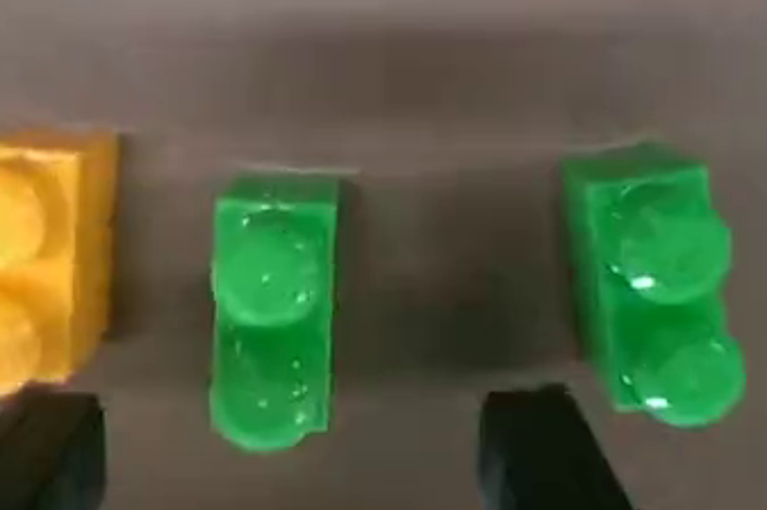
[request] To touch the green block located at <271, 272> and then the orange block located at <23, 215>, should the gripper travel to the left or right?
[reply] left
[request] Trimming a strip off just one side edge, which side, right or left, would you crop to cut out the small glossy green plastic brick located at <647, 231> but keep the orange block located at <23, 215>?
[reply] right
